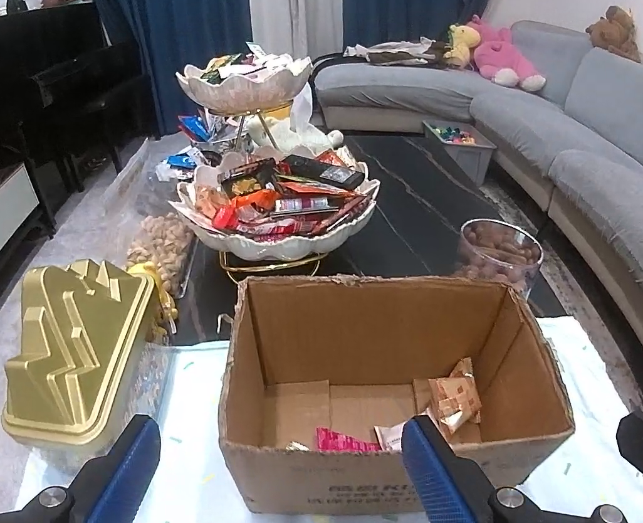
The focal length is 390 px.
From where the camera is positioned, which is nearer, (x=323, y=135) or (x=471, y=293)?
(x=471, y=293)

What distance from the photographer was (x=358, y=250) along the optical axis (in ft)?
1.955

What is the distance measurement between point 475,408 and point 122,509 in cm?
32.7

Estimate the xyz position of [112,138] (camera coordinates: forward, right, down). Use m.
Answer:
(1.710, -1.043, -0.674)

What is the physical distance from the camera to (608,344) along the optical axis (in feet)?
3.081

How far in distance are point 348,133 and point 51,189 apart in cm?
148.0

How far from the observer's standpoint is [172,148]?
2.167m

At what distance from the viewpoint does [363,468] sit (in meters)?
0.203

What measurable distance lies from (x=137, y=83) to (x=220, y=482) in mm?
2341

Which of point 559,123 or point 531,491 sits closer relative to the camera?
point 531,491

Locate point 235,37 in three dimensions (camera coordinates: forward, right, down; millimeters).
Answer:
(2100, -487, -1435)

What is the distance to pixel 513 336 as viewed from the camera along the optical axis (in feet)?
0.979

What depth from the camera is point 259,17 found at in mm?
2043

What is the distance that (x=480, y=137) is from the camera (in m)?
1.649

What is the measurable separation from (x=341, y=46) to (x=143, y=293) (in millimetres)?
2436

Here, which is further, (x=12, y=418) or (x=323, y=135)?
(x=323, y=135)

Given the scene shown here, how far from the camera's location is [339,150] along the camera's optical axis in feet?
1.966

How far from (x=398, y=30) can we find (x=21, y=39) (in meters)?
2.192

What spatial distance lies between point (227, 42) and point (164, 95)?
539 mm

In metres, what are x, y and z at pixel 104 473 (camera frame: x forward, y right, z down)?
(0.070, -0.051, 0.049)

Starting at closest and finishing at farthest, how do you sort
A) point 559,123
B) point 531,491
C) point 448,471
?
point 448,471 → point 531,491 → point 559,123

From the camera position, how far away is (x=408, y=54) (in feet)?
5.996

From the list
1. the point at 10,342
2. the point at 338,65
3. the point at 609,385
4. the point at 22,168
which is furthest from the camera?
the point at 338,65
